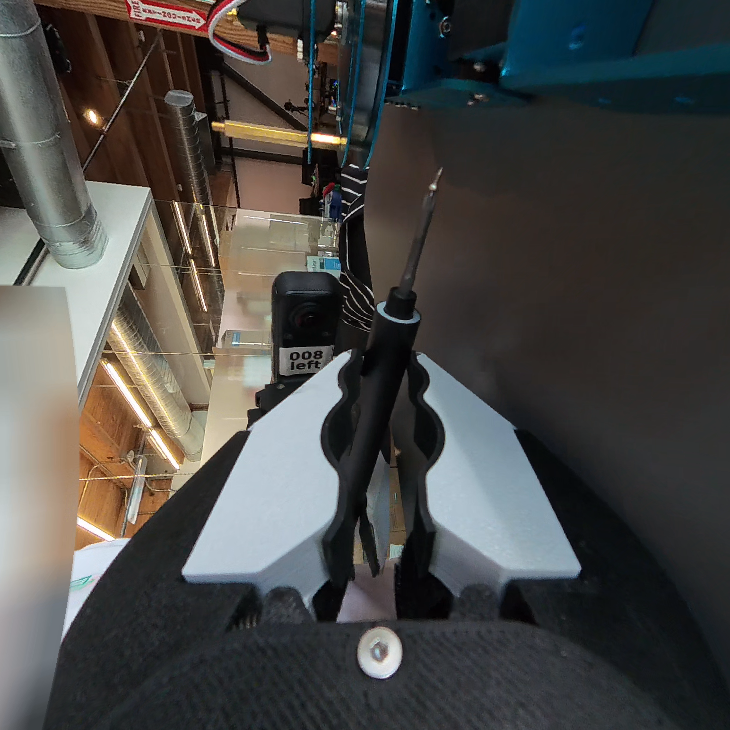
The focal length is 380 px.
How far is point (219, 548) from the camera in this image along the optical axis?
0.067 m

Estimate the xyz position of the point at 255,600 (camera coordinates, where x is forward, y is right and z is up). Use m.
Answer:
(0.062, -0.018, -0.039)

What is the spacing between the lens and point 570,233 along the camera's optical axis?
0.090 metres

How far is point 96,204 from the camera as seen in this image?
11.138 ft

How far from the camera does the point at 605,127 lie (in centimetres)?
8.1

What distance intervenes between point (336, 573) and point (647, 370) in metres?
0.071

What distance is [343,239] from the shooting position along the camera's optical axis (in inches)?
45.80

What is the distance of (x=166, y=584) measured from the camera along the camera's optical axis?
0.062 metres

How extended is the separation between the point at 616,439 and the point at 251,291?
11.085 feet

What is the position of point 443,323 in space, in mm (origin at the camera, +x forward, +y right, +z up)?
(168, 36, 18)

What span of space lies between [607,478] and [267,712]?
0.235 feet

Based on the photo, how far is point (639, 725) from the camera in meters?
0.039

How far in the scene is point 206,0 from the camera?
253.6cm

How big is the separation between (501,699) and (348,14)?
218 millimetres

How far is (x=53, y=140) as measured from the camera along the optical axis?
94.71 inches

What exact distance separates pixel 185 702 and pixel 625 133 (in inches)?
4.62

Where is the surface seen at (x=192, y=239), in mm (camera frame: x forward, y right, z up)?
(4495, -1907, 1389)

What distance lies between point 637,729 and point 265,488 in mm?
67
